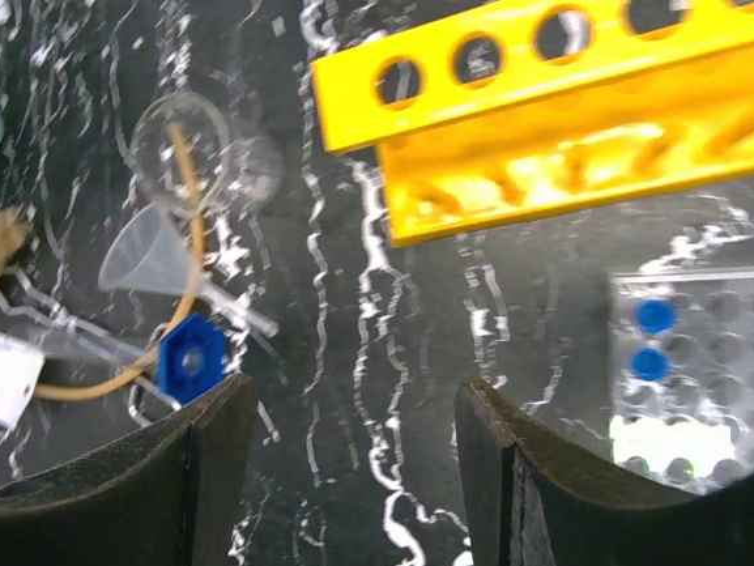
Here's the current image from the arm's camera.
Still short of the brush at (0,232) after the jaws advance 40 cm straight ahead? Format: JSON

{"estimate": false}

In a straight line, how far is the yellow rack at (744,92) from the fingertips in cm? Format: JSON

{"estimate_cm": 23.8}

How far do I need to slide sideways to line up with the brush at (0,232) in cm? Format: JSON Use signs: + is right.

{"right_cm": -25.5}

